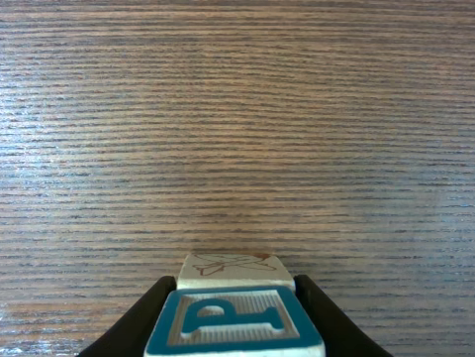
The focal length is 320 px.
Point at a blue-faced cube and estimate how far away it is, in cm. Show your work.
Position in the image: (224, 321)
Endpoints: (157, 321), (310, 321)
Size in the image = 310 - 157 = 153 px
True size ~ 3.0 cm
Distance from the camera = focal length * true size / size in the image = 320 * 3.0 / 153 = 6.3 cm
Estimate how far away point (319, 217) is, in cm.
11.2
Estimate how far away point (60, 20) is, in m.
0.107
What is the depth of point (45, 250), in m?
0.108
